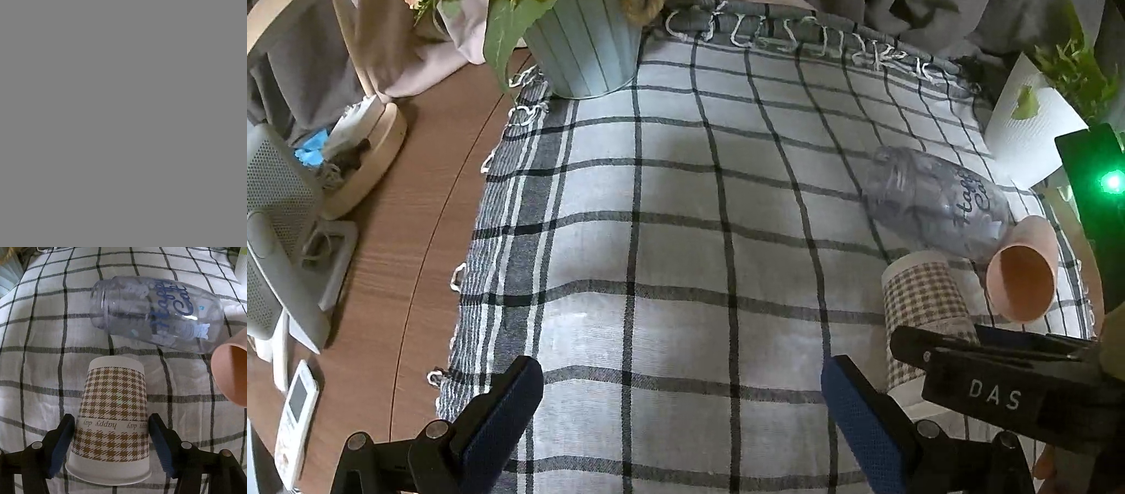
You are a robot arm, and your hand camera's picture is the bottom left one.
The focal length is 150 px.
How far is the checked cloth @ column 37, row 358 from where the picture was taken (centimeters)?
Approx. 18 centimeters.
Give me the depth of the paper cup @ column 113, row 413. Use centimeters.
Approx. 10 centimeters.
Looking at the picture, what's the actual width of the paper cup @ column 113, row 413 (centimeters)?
Approx. 5 centimeters.
